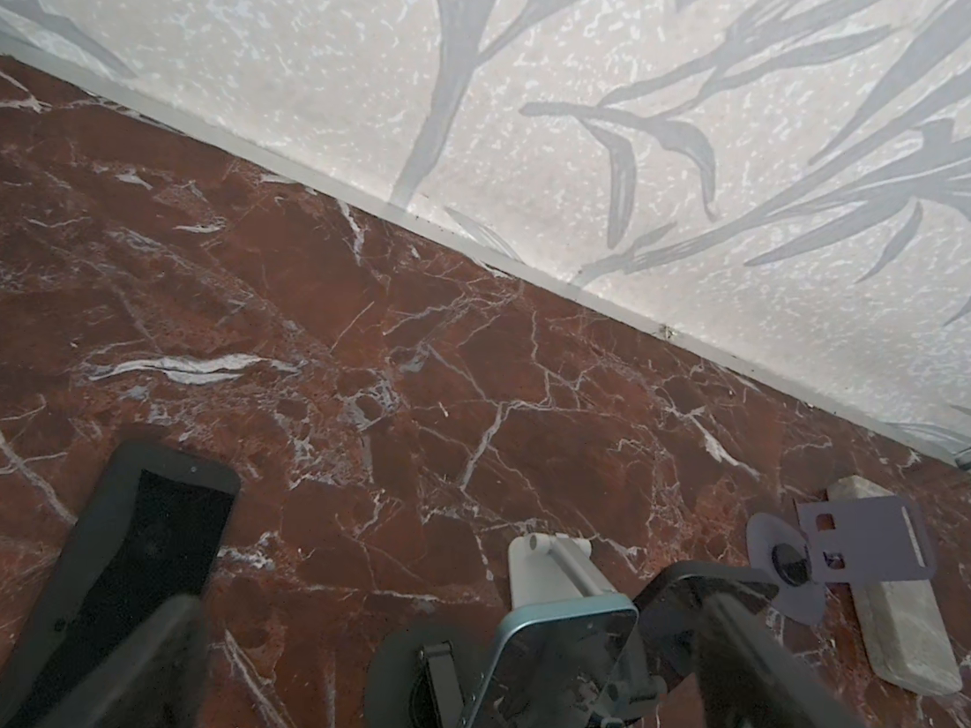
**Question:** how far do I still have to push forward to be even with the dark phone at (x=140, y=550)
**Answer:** Approx. 0.157 m.

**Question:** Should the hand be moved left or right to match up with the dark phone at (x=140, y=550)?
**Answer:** Left.

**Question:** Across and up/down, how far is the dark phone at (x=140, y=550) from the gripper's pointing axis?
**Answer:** Left: 0.161 m / down: 0.162 m.

